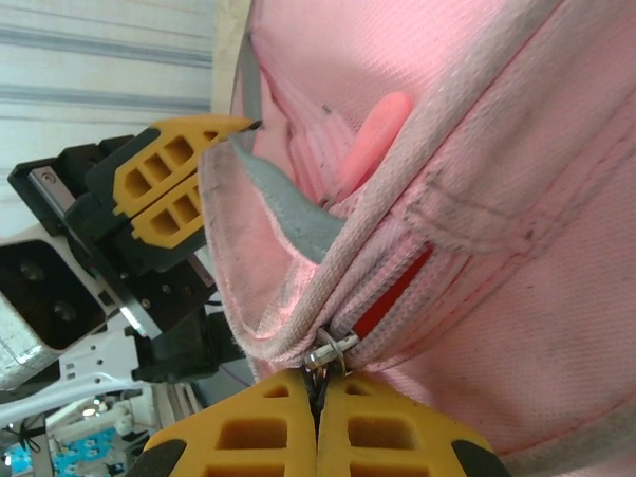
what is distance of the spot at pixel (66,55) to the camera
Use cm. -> 57.1
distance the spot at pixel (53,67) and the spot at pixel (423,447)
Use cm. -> 69.1
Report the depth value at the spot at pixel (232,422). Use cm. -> 7.0
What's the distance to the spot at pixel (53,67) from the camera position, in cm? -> 57.1
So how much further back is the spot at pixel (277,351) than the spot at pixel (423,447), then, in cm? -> 3.0
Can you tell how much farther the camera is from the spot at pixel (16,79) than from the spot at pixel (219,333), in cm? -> 8.7
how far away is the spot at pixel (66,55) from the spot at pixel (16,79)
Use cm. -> 7.2
